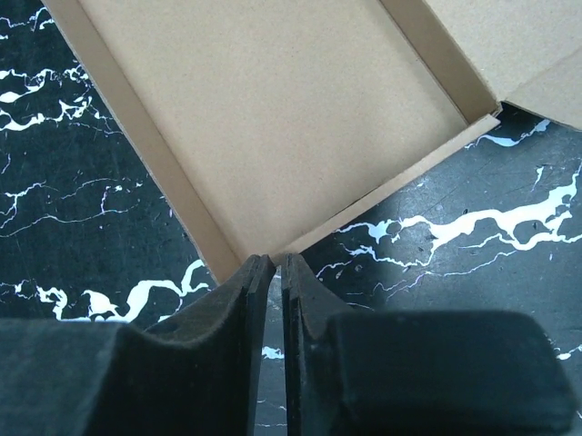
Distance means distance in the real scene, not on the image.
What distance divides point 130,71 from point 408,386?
218 millimetres

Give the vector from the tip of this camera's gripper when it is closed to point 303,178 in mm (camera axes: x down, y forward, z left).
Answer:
(-38, 29, -14)

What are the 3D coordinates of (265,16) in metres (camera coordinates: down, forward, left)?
(-0.104, 0.180, 0.013)

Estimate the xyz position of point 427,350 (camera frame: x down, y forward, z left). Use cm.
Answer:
(1.1, 3.2, -1.2)

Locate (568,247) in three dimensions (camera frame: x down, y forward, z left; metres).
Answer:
(0.011, 0.155, -0.121)

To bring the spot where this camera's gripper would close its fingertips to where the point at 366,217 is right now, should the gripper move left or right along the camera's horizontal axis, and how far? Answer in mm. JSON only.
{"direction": "right", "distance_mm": 44}

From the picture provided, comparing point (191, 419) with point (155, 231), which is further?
point (155, 231)

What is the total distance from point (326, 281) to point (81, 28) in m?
0.191

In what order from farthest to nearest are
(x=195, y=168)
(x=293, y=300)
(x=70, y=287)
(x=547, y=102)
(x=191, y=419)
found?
(x=70, y=287) → (x=195, y=168) → (x=547, y=102) → (x=293, y=300) → (x=191, y=419)

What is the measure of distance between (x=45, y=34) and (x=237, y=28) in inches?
4.88

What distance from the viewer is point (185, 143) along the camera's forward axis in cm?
19.1

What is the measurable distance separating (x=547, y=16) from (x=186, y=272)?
0.207 m

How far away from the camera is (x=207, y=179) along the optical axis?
0.189m

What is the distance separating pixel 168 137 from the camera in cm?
19.3

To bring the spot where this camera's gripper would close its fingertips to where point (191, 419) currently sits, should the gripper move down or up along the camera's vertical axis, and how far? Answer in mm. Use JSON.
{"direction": "down", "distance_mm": 17}

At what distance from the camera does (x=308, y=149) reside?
0.177 m

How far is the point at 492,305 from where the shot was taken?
163mm

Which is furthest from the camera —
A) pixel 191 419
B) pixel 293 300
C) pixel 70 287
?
pixel 70 287

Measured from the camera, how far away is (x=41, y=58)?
0.213 metres

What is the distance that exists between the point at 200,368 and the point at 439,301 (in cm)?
14.0

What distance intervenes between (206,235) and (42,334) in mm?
149

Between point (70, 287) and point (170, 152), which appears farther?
point (70, 287)

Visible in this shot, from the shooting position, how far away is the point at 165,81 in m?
0.193

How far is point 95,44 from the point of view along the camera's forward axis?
195 mm

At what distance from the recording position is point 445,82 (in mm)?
161

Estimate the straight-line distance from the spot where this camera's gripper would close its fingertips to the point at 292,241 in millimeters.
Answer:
32
